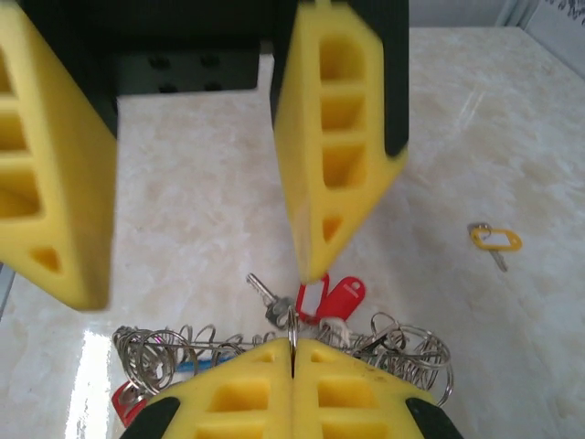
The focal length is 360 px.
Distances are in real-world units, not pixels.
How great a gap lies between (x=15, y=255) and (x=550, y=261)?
1.244ft

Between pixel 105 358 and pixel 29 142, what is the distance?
0.215 m

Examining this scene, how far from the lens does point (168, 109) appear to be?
411 millimetres

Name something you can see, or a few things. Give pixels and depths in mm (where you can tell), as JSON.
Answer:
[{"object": "yellow plastic tag", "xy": [494, 240], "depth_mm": 325}, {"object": "pale marbled worktop", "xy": [210, 183], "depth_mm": 345}, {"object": "red plastic tag", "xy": [340, 297]}]

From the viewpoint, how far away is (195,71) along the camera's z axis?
120 mm

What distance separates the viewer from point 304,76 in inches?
3.04

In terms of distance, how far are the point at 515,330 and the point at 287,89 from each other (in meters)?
0.277

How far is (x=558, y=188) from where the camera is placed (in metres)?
0.379

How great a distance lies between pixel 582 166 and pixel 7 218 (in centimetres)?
51.4

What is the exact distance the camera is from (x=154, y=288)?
27.4cm

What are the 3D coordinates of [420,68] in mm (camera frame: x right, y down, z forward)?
(185, -224, 517)

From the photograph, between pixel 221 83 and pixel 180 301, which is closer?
pixel 221 83

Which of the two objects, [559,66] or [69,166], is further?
[559,66]

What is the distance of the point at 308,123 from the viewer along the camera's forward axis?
79 millimetres

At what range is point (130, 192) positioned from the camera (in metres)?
0.330

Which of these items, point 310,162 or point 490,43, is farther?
point 490,43

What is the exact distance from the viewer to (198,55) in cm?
11.3

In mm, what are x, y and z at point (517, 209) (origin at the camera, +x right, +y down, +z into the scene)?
(224, -13, 354)
